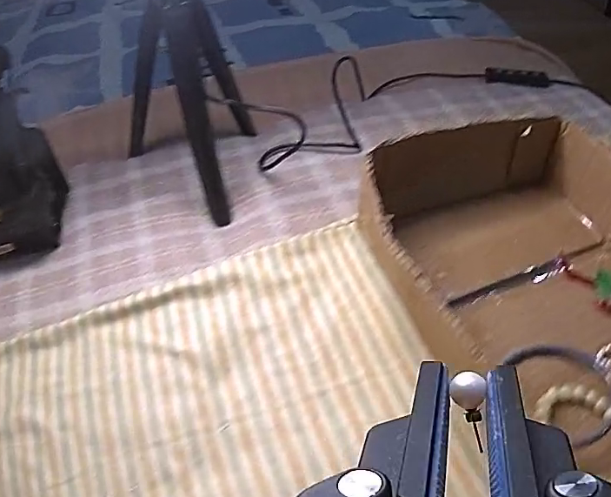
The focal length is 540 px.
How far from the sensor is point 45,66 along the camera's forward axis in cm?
62.7

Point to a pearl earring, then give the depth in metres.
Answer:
(467,392), 0.116 metres

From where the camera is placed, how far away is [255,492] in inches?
9.60

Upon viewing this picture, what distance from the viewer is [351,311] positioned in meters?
0.320

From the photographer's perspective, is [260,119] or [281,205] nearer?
[281,205]

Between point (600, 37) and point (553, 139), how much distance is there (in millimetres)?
1532

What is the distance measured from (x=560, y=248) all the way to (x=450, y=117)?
0.188 m

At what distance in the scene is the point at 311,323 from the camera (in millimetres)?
315

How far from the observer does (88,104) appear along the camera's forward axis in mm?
549

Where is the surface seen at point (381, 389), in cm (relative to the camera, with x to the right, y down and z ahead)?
(3.9, 7.5, 28.0)

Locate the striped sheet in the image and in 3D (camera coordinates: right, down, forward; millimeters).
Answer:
(158,374), at (-87, 70, 294)

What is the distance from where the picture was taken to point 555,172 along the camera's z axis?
0.376 metres

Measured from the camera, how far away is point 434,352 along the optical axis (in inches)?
11.14

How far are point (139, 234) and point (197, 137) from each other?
3.16 inches

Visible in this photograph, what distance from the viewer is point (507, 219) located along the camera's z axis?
14.20 inches

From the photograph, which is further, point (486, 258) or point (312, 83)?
point (312, 83)

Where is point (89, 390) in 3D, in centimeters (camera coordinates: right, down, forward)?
(-13.0, 7.9, 28.8)

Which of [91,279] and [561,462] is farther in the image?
[91,279]

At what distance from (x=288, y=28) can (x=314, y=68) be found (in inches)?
6.59
